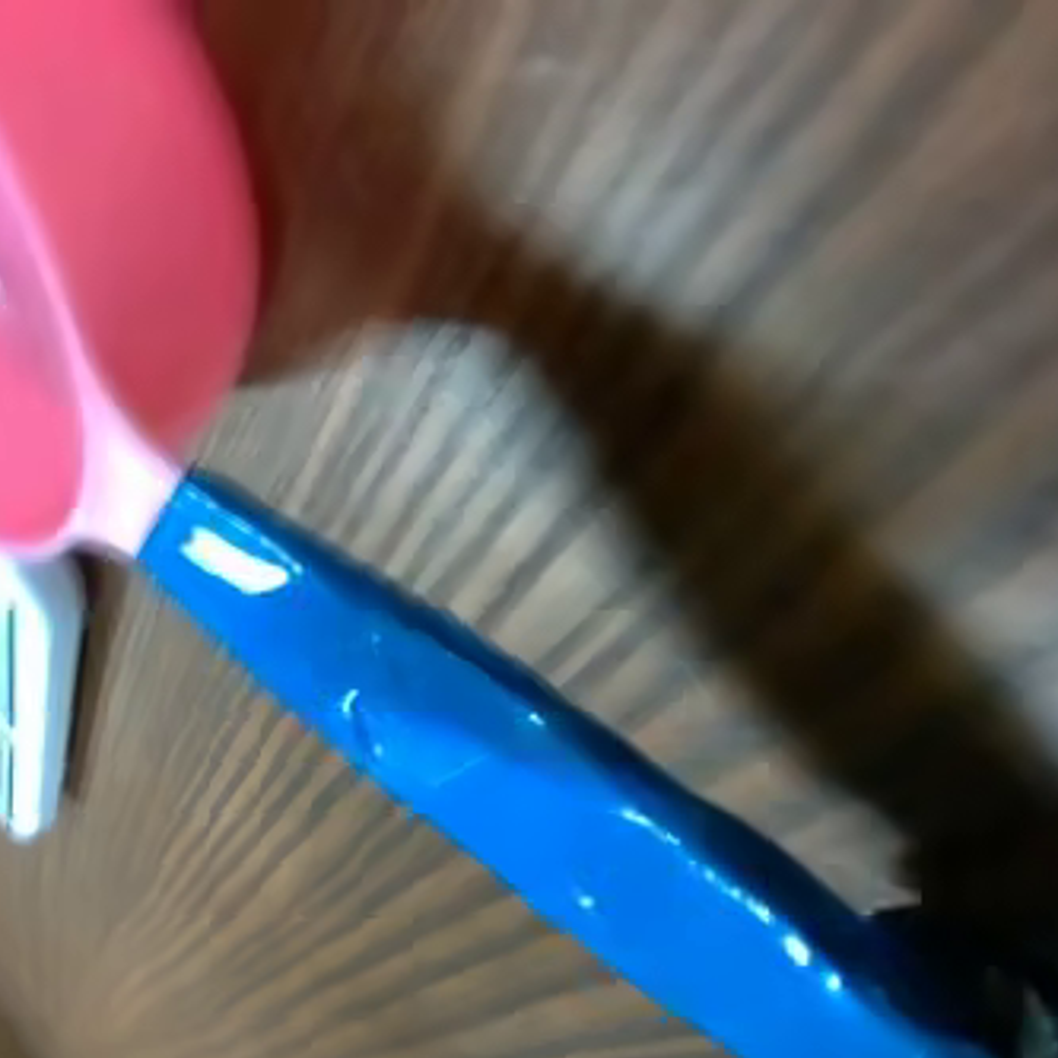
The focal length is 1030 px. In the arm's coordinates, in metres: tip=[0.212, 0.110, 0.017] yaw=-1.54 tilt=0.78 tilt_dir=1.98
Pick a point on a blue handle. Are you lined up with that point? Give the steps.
Blue handle: pixel (671, 888)
Going straight down, the gripper lands at: (610, 740)
Error right in the picture ≈ 0.019 m
Error up in the picture ≈ 0.014 m (as if seen from straight overhead; perspective puts the point's pixel below the landing spot)
Picture right, in the arm's axes = (cos(yaw), sin(yaw)) = (cos(-1.54), sin(-1.54)) = (0.031, -1.000)
Picture up, in the arm's axes = (-sin(yaw), cos(yaw)) = (1.000, 0.031)
Move = error right * picture right + error up * picture up = 0.019 * (0.031, -1.000) + 0.014 * (1.000, 0.031) = (0.015, -0.019) m
New position = tip + move = (0.212, 0.110) + (0.015, -0.019) = (0.227, 0.091) m
Distance to move = sqrt(0.015^2 + (-0.019)^2) = 0.024 m
Lined up (within 0.02 m)? 0.024 >= 0.02, so no
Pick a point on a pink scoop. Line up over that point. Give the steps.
Pink scoop: pixel (1, 290)
Going straight down, the gripper lands at: (610, 740)
Error right in the picture ≈ -0.078 m
Error up in the picture ≈ 0.034 m
Picture right, in the arm's axes = (cos(yaw), sin(yaw)) = (cos(-1.54), sin(-1.54)) = (0.031, -1.000)
Picture up, in the arm's axes = (-sin(yaw), cos(yaw)) = (1.000, 0.031)
Move = error right * picture right + error up * picture up = -0.078 * (0.031, -1.000) + 0.034 * (1.000, 0.031) = (0.032, 0.079) m
New position = tip + move = (0.212, 0.110) + (0.032, 0.079) = (0.244, 0.189) m
Distance to move = sqrt(0.032^2 + 0.079^2) = 0.085 m
Lined up to begin with (within 0.02 m)? 0.085 >= 0.02, so no
